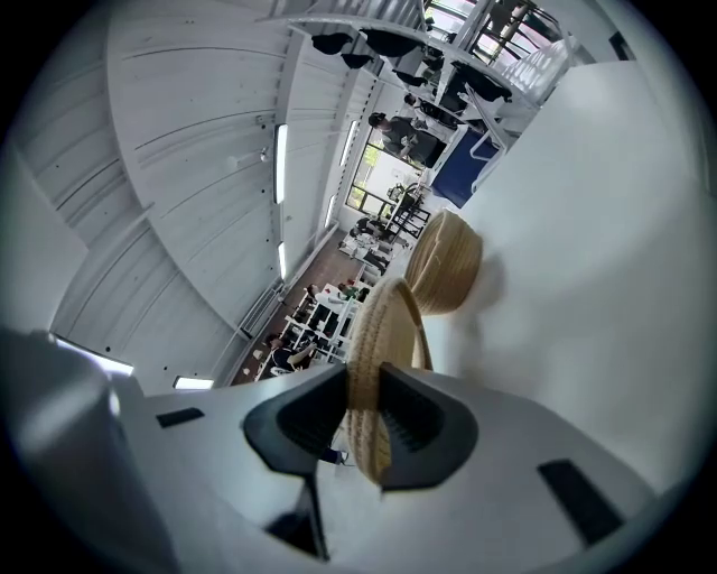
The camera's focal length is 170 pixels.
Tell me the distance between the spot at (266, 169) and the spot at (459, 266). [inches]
Approximately 125.0 inches.

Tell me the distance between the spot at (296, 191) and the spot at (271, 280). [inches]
Approximately 98.2 inches.

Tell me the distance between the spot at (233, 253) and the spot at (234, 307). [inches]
Approximately 53.6 inches.

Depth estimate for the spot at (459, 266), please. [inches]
Approximately 10.0 inches.

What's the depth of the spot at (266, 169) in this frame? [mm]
Approximately 2213 millimetres.

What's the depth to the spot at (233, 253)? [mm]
Approximately 2520 millimetres.

